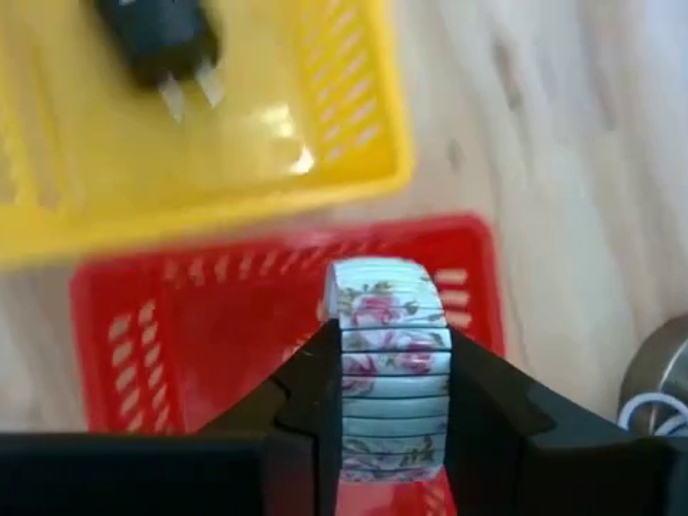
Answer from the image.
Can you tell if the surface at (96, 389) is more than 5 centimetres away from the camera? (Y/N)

Y

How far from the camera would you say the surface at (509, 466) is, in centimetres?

6.3 centimetres

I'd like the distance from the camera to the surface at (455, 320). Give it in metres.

0.149 metres

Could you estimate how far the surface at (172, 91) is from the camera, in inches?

6.2 inches

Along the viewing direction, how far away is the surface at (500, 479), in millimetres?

65 millimetres

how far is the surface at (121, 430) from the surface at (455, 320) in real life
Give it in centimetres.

10.0 centimetres

